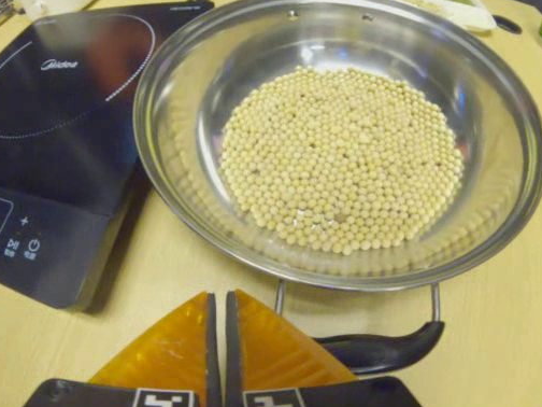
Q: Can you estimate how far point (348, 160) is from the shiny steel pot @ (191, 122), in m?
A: 0.122 meters
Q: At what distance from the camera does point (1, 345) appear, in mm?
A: 185 millimeters
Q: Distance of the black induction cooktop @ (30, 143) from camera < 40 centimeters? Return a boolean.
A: True
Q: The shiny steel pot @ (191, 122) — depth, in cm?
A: 24.6 centimeters
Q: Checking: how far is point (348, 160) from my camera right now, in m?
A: 0.254 meters
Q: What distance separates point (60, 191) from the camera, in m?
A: 0.198 meters
